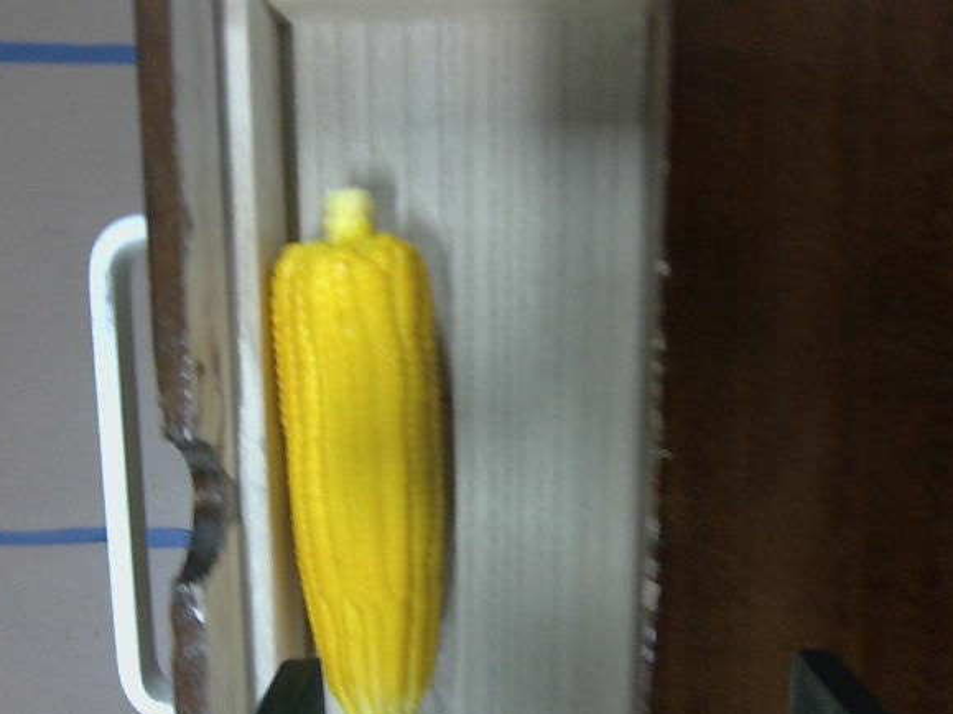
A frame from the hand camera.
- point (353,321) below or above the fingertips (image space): above
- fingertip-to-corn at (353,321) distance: 12.0 cm
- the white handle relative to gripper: 12.7 cm to the left / 9.5 cm up / 8.4 cm forward
